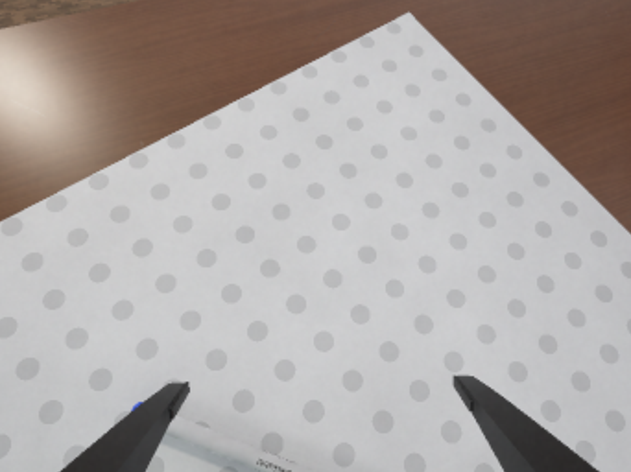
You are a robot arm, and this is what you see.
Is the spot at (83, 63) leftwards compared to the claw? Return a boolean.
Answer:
True
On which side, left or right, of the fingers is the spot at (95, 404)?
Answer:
Left
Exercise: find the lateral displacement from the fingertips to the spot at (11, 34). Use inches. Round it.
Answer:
7 in left
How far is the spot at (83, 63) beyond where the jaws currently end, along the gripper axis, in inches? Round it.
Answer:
~5 in
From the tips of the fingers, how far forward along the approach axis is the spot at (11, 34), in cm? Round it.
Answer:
~14 cm
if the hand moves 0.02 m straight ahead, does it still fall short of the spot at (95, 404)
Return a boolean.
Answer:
True
